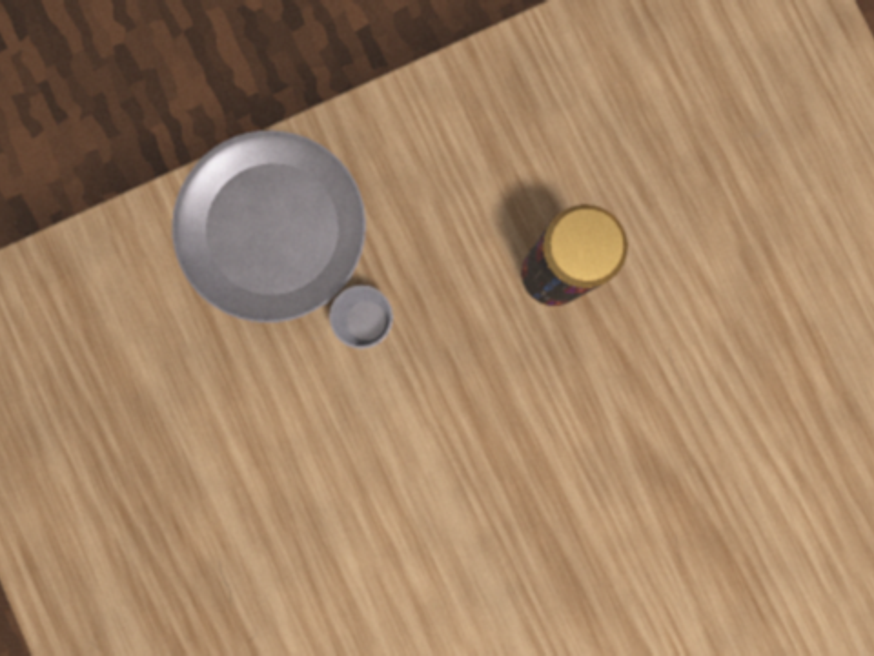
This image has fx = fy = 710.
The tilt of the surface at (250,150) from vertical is 67°.
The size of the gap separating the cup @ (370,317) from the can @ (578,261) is 4.1 in.
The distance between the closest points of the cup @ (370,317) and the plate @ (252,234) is 0.4 in.
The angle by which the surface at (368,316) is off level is 0°.
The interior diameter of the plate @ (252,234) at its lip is 5.9 in.
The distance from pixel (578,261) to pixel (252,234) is 10.8 in.
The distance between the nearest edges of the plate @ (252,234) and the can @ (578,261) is 5.0 in.
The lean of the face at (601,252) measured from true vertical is 90°.
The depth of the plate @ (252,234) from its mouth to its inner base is 0.4 in.
